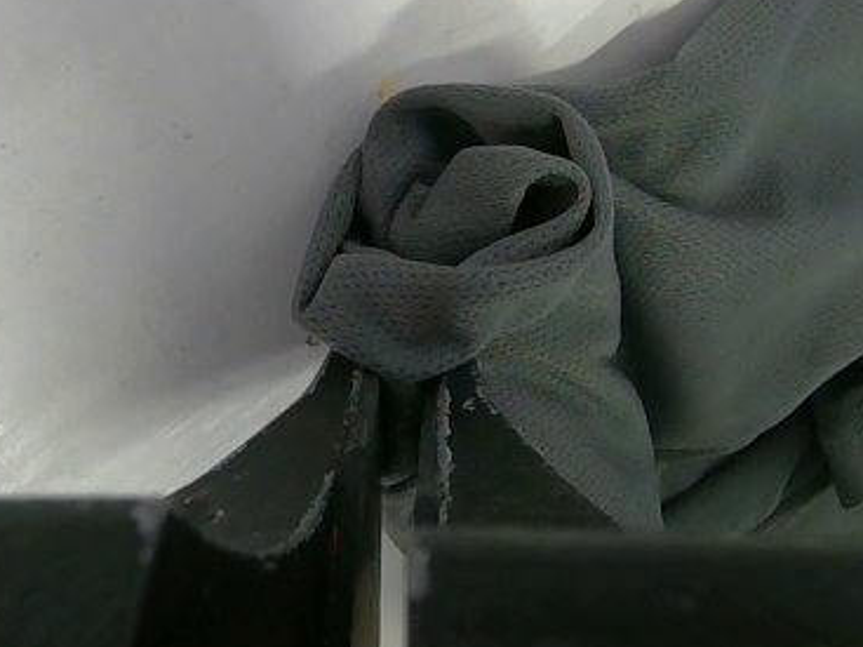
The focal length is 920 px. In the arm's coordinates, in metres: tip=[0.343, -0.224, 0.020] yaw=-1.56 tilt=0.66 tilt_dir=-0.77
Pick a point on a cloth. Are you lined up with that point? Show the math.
Cloth: pixel (840, 252)
Where the gripper would land if lowered straight down: (388, 316)
Error right in the image ≈ 0.093 m
Error up in the image ≈ -0.001 m
Image right, in the arm's axes = (cos(yaw), sin(yaw)) = (cos(-1.56), sin(-1.56)) = (0.011, -1.000)
Image up, in the arm's axes = (-sin(yaw), cos(yaw)) = (1.000, 0.011)
Move = error right × image right + error up × image up = 0.093 × (0.011, -1.000) + (-0.001) × (1.000, 0.011) = (0.000, -0.093) m
Target = tip + move = (0.343, -0.224) + (0.000, -0.093) = (0.343, -0.317) m
Length of the move = √(0.000² + (-0.093)²) = 0.093 m
Lined up (within 0.02 m)? 0.093 ≥ 0.02, so no
